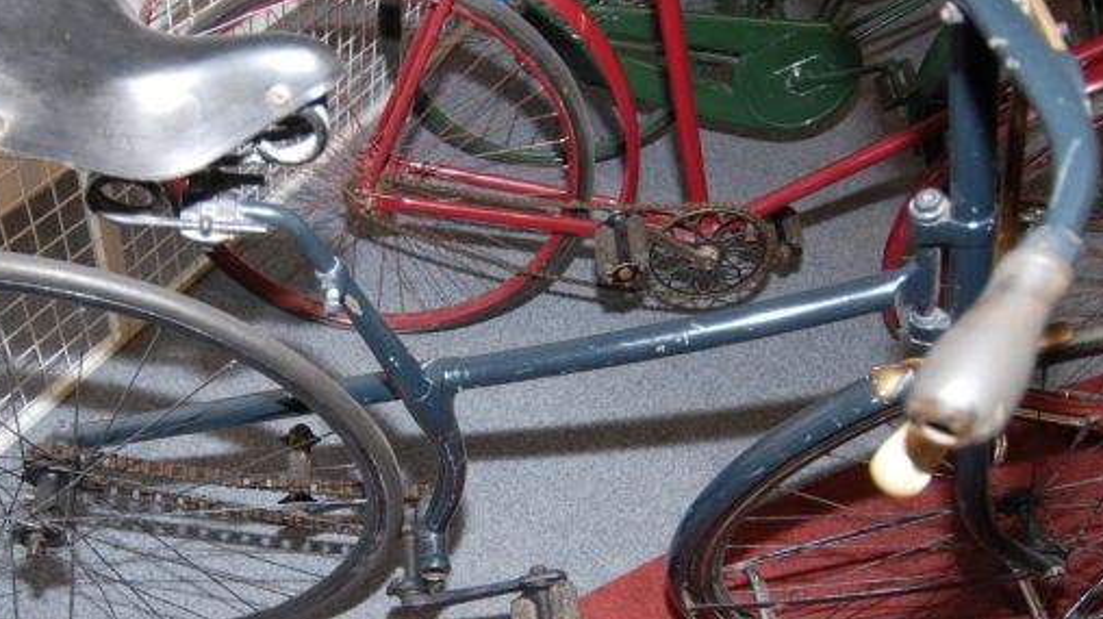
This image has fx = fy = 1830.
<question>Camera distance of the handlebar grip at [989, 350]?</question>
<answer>95 cm, roughly.</answer>
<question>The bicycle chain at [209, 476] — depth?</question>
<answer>172 cm.</answer>
